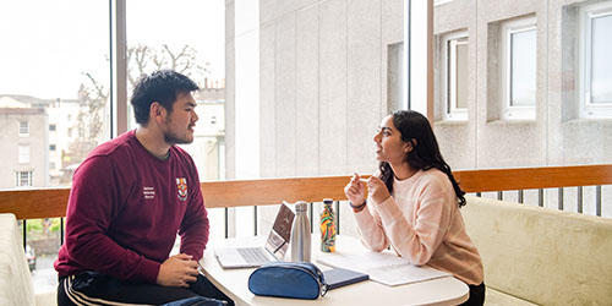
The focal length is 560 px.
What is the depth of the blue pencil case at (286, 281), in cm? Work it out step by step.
Edges: (247, 281), (325, 281)
True size ≈ 22.0 cm
Size in the image = 325 - 247 = 78 px
Distance from the camera = focal length × true size / size in the image = 560 × 22.0 / 78 = 157.9 cm
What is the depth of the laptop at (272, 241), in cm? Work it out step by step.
Edges: (218, 263), (294, 210)
True size ≈ 33.9 cm
Size in the image = √((294 - 218)² + (263 - 210)²) = 93 px
Distance from the camera = focal length × true size / size in the image = 560 × 33.9 / 93 = 204.1 cm
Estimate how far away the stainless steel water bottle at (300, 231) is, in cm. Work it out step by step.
Edges: (301, 200), (300, 262)
True size ≈ 21.4 cm
Size in the image = √((301 - 300)² + (262 - 200)²) = 62 px
Distance from the camera = focal length × true size / size in the image = 560 × 21.4 / 62 = 193.3 cm
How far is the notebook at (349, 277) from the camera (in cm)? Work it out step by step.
Edges: (325, 287), (368, 275)
True size ≈ 13.8 cm
Size in the image = √((368 - 325)² + (287 - 275)²) = 45 px
Distance from the camera = focal length × true size / size in the image = 560 × 13.8 / 45 = 171.7 cm
